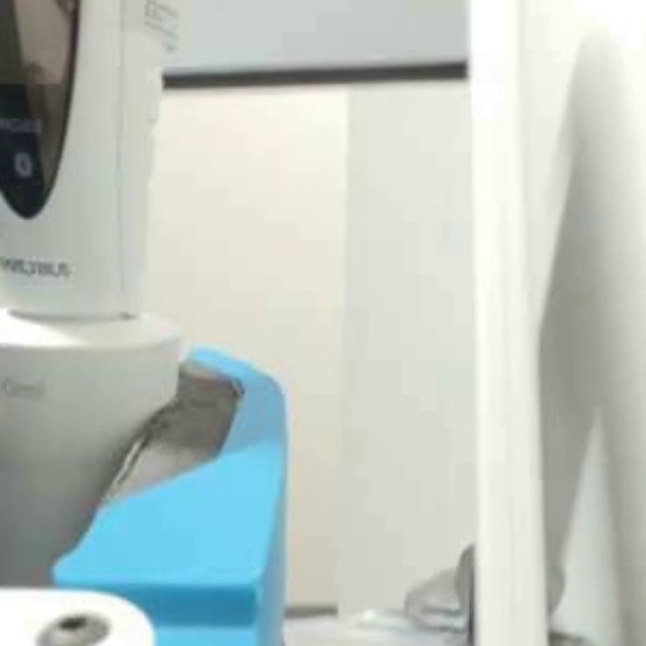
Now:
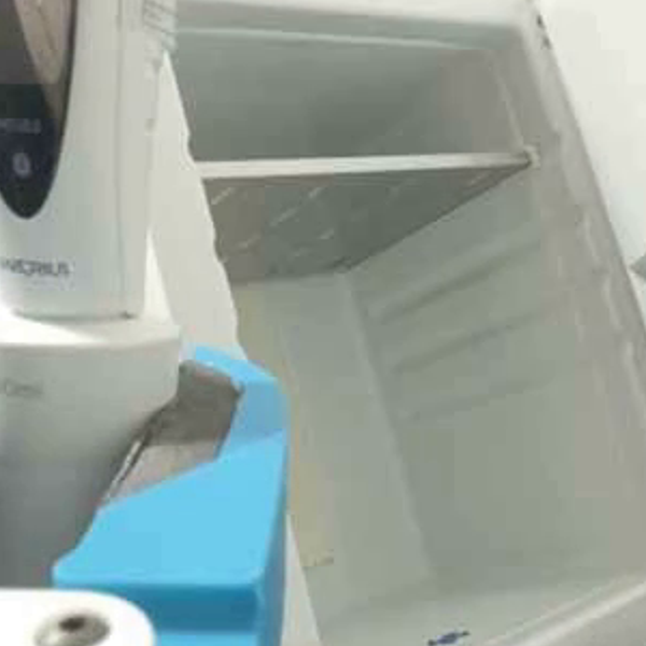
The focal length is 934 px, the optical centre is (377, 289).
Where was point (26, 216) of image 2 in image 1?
moved
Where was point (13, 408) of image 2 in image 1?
moved
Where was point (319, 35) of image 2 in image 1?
out of view
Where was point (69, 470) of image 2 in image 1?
moved
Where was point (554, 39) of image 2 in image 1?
out of view
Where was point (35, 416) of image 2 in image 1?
moved
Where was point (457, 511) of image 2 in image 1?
out of view
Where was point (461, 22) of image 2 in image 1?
out of view
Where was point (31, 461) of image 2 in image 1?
moved
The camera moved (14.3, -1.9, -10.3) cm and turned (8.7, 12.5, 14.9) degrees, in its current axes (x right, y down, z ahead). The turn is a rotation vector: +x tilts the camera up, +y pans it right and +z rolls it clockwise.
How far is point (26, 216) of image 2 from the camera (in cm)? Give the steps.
Match in image 1: it moved, so can't triangulate
Depth by eye: about 11.1 cm
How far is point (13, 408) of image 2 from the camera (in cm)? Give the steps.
Match in image 1: it moved, so can't triangulate
Depth by eye: about 11.1 cm
